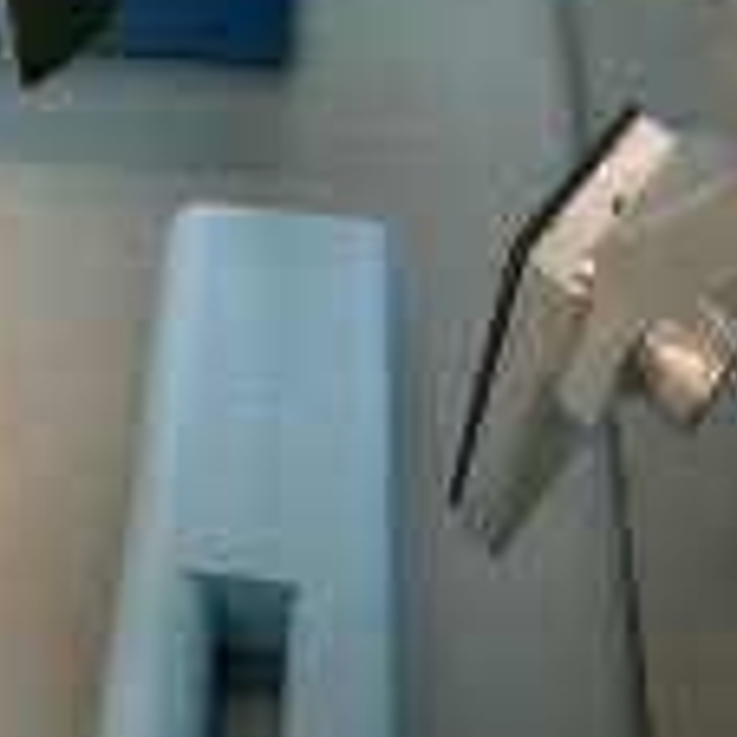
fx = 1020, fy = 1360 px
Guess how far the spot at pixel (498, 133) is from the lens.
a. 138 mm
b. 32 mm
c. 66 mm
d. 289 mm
d
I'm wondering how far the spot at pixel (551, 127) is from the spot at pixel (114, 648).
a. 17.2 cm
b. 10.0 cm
a
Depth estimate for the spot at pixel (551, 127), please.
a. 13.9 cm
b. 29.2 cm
b
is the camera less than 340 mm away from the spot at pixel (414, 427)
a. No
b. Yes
b
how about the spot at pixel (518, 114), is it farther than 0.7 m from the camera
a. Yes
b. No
b
